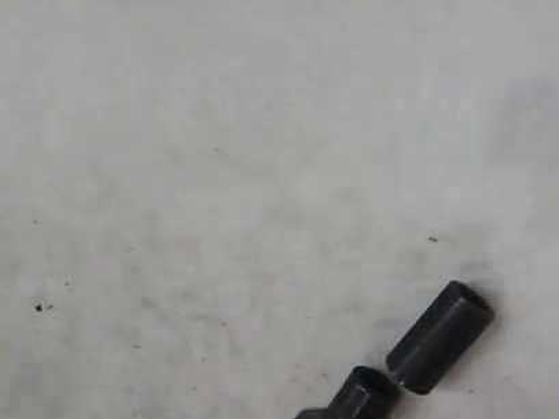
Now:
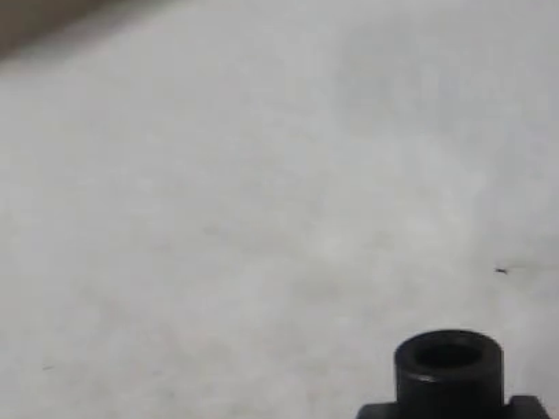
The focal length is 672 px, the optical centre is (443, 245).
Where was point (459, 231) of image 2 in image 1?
[409, 202]
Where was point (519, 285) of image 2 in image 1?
[441, 255]
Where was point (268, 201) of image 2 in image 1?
[270, 138]
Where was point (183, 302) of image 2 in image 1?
[172, 197]
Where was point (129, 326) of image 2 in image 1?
[120, 204]
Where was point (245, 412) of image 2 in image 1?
[194, 299]
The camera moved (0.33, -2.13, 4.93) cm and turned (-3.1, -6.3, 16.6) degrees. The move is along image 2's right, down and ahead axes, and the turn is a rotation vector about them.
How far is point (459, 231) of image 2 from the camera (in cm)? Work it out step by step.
In image 1: (409, 202)
Lens distortion: small
Without the rotation = (409, 202) rotated by (3.1, 6.3, -16.6) degrees = (466, 167)
Shift in y = 167 - 231 = -64 px
Pixels from centre = 167 - 245 = -78 px
Depth = (focal length · move down - pixels from centre · move ahead) / shift = (672 · (-2.13) - (-78) · 4.93) / (-64) = (-1431.36 - (-384.54)) / (-64) = -1046.82 / (-64) = 16.4 cm
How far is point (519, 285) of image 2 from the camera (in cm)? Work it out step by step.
In image 1: (441, 255)
Lens distortion: small
Without the rotation = (441, 255) rotated by (3.1, 6.3, -16.6) degrees = (512, 209)
Shift in y = 209 - 285 = -76 px
Pixels from centre = 209 - 245 = -36 px
Depth = (focal length · move down - pixels from centre · move ahead) / shift = (672 · (-2.13) - (-36) · 4.93) / (-76) = (-1431.36 - (-177.48)) / (-76) = -1253.88 / (-76) = 16.5 cm
